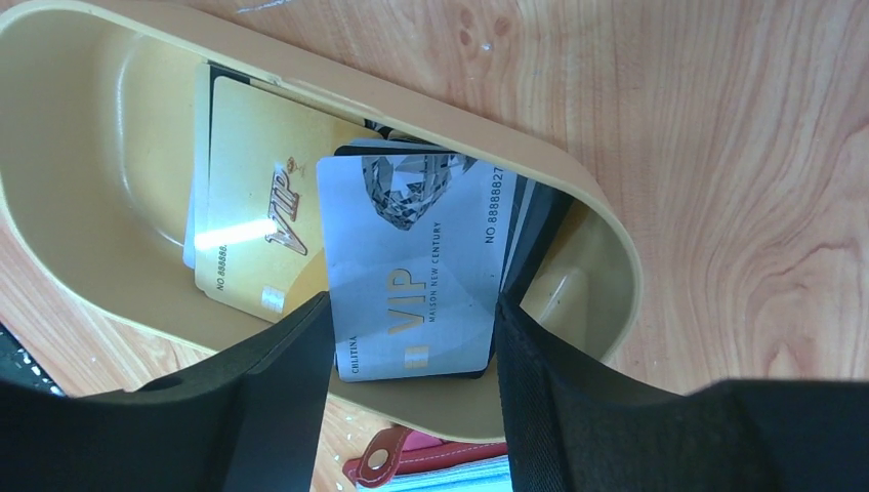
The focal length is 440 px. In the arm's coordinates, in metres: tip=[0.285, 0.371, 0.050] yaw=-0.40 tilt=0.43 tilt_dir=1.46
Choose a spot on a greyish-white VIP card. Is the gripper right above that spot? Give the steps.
Greyish-white VIP card: pixel (411, 265)
Going straight down, the gripper lands at: (413, 301)
Gap right in the image ≈ 0.002 m
Gap up in the image ≈ 0.020 m
Image right, in the arm's axes = (cos(yaw), sin(yaw)) = (cos(-0.40), sin(-0.40)) = (0.921, -0.389)
Image up, in the arm's axes = (-sin(yaw), cos(yaw)) = (0.389, 0.921)
Move = gap right × image right + gap up × image up = 0.002 × (0.921, -0.389) + 0.020 × (0.389, 0.921) = (0.010, 0.018) m
New position = tip + move = (0.285, 0.371) + (0.010, 0.018) = (0.295, 0.389) m
Length of the move = √(0.010² + 0.018²) = 0.021 m
Lined up (within 0.02 m)? 0.021 ≥ 0.02, so no
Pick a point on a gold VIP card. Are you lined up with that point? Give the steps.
Gold VIP card: pixel (257, 195)
Going straight down, the gripper lands at: (413, 301)
Gap right in the image ≈ -0.051 m
Gap up in the image ≈ 0.034 m
Image right, in the arm's axes = (cos(yaw), sin(yaw)) = (cos(-0.40), sin(-0.40)) = (0.921, -0.389)
Image up, in the arm's axes = (-sin(yaw), cos(yaw)) = (0.389, 0.921)
Move = gap right × image right + gap up × image up = -0.051 × (0.921, -0.389) + 0.034 × (0.389, 0.921) = (-0.034, 0.051) m
New position = tip + move = (0.285, 0.371) + (-0.034, 0.051) = (0.251, 0.422) m
Length of the move = √((-0.034)² + 0.051²) = 0.061 m
Lined up (within 0.02 m)? 0.061 ≥ 0.02, so no
